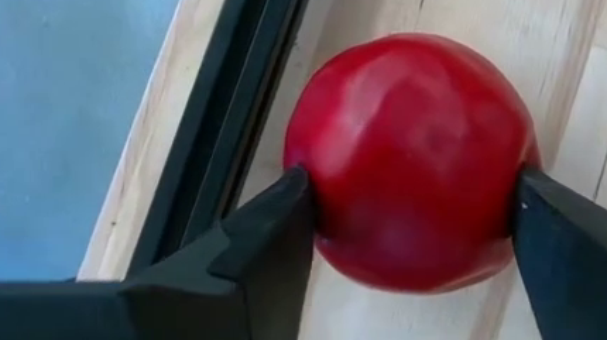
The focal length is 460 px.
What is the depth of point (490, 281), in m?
0.124
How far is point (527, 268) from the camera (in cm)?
9.2
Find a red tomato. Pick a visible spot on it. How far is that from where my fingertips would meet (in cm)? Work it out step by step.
Where the fingertips would meet: at (413, 192), depth ≈ 11.0 cm
Red tomato: at (411, 131), depth ≈ 9.6 cm
Ahead = object depth − fingertip depth = 9.6 − 11.0 = -1.4 cm
Right of the fingertips ≈ -0.2 cm
Down from the fingertips ≈ -1.5 cm
Total distance = √(ahead² + right² + down²) = √((-1.4)² + (-0.2)² + (-1.5)²) = 2.1 cm
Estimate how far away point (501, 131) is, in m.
0.099
